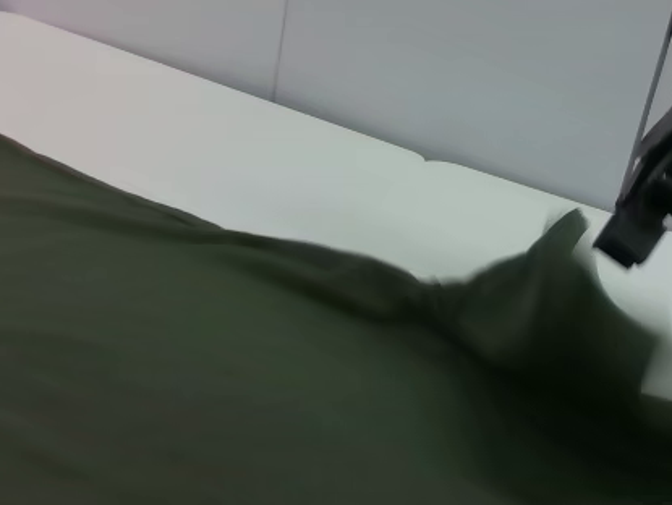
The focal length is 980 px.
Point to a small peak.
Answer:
(557, 280)

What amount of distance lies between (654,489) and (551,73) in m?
0.511

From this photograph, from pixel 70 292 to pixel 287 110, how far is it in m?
0.506

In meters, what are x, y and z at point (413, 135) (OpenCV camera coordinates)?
(0.077, -0.116, 0.970)

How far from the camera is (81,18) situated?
1.133 meters

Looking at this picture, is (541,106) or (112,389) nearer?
(112,389)

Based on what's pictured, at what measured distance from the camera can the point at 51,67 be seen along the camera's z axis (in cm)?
100.1

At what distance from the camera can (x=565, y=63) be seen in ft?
2.865

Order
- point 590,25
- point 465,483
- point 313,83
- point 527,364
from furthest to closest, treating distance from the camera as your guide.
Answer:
point 313,83 → point 590,25 → point 527,364 → point 465,483

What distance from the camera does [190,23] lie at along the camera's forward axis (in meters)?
1.067

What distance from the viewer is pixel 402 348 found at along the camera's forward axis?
0.545 m

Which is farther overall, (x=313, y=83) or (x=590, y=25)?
(x=313, y=83)

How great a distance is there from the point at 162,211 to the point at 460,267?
0.208 m

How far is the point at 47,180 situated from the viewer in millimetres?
703

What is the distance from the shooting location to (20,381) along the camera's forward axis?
460 millimetres

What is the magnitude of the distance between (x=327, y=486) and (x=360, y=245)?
298 mm

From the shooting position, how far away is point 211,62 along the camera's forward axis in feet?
3.505

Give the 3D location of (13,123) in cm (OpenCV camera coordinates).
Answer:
(-25.7, -10.3, 81.4)

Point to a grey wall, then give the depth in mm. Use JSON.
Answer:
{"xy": [459, 2], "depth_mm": 909}
